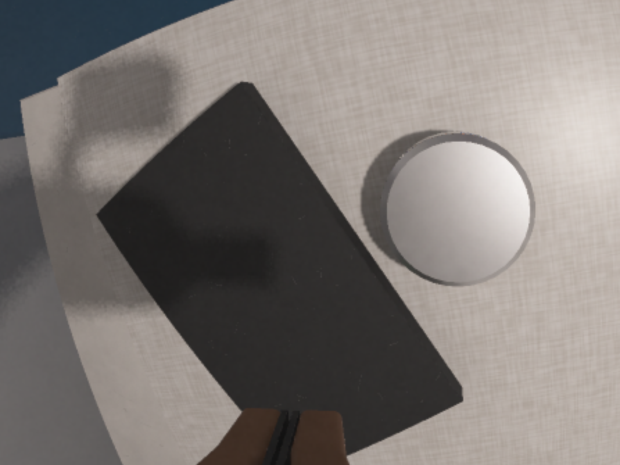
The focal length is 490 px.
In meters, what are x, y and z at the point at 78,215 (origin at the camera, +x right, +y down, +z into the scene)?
(-0.180, -0.015, 0.351)

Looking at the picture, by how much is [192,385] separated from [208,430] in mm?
44

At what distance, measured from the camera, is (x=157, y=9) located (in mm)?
1023

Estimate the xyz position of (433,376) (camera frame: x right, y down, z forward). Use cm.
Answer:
(7.7, 9.1, 29.0)

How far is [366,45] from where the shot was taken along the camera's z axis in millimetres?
272

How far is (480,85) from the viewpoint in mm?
261

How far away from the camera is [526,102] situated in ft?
0.843

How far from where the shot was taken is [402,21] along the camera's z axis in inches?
10.38

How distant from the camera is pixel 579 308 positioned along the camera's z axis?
0.907ft

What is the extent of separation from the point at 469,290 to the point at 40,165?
1.096ft

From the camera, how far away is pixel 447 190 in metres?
0.247

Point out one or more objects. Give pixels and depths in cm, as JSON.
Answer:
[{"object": "box", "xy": [273, 278], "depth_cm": 29.9}, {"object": "can", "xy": [457, 208], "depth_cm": 24.8}]

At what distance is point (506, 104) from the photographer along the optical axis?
0.854 ft
